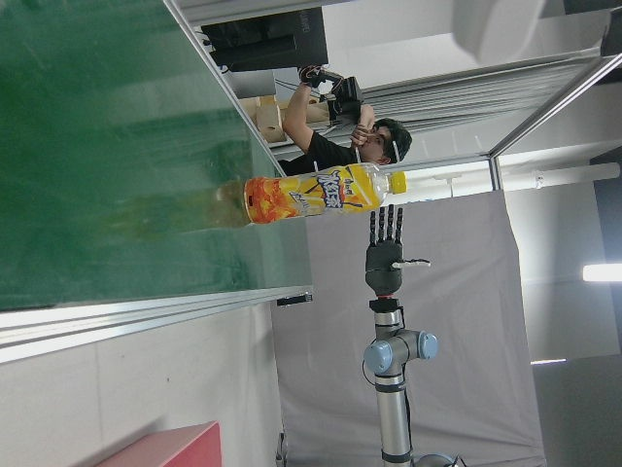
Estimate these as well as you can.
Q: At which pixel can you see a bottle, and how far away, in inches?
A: [311, 193], 24 inches
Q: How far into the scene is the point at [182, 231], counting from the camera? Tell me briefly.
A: 14 inches from the camera.
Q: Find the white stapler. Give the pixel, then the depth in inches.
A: I can't answer that: there isn't a white stapler in the photo.
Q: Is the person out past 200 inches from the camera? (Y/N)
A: N
